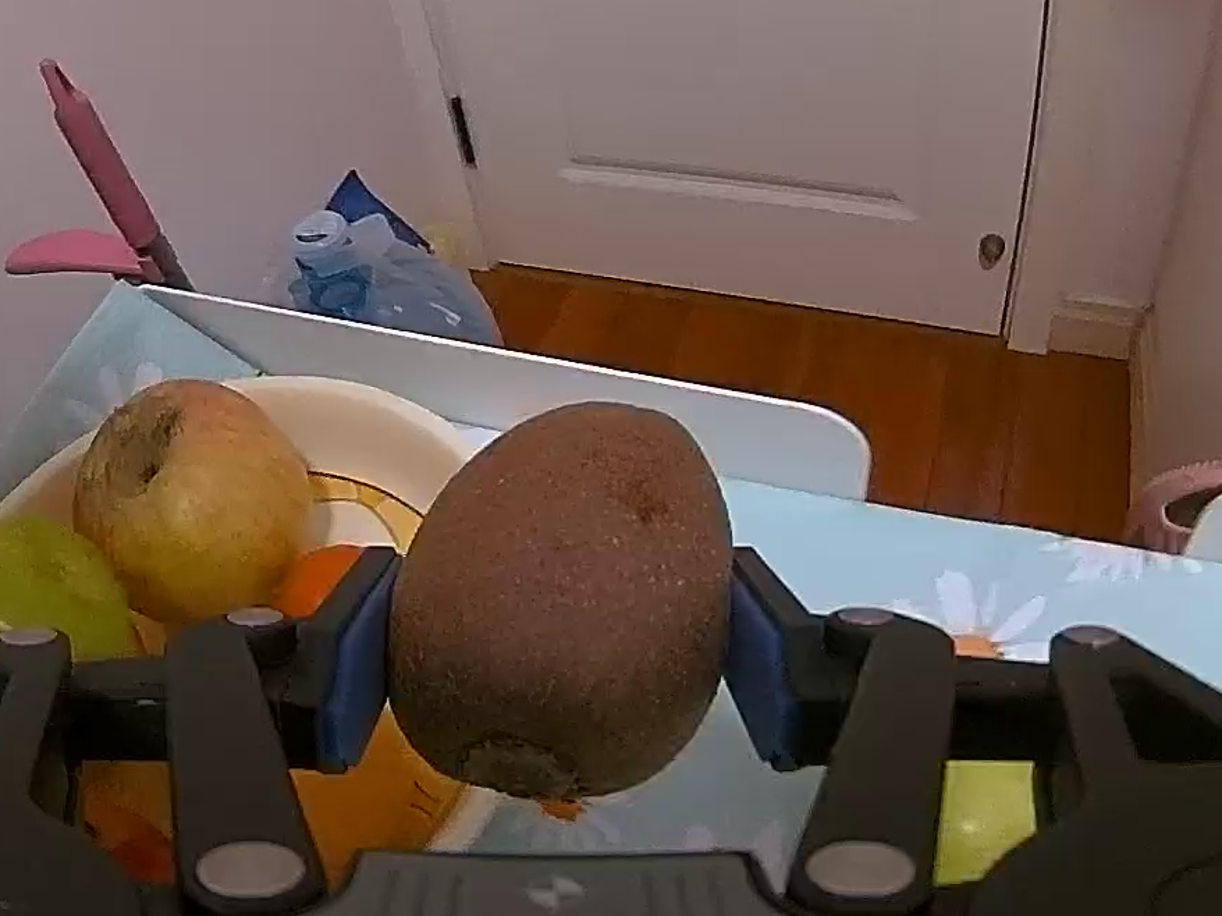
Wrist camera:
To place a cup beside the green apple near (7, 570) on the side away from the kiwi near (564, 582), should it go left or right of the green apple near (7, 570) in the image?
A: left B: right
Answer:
A
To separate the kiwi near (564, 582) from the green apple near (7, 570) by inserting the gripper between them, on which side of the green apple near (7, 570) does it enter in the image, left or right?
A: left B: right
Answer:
B
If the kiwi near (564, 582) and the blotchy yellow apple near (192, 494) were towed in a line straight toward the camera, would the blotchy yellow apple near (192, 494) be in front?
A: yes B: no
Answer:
B
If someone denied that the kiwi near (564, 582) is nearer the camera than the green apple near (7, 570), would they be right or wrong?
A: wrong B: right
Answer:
A
